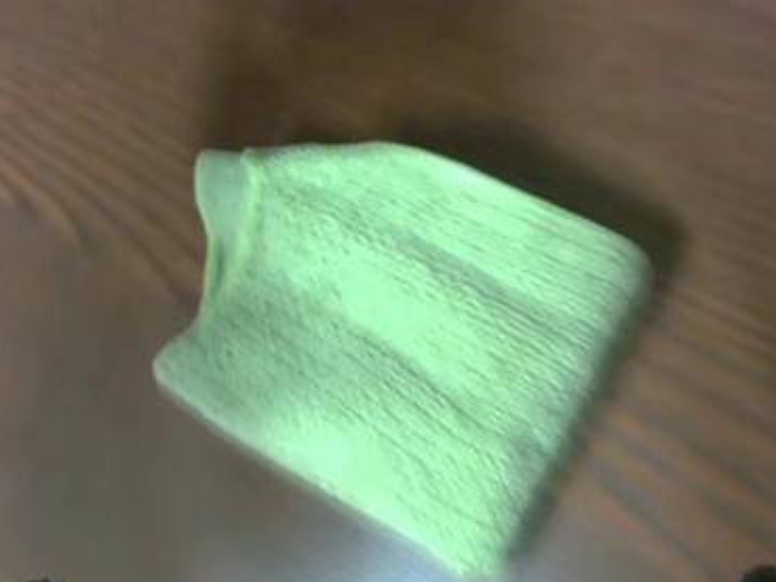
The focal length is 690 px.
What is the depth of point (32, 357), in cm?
36.8
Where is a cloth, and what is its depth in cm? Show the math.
Pixel: (389, 355)
Endpoints: (300, 476), (454, 162)
Size in pixels = sqrt((454 - 300)**2 + (476 - 162)**2) = 350 px
Real size ~ 12.1 cm
Depth = focal length * real size / size in pixels = 690 * 12.1 / 350 = 23.9 cm
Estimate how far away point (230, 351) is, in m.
0.27
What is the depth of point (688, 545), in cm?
22.6
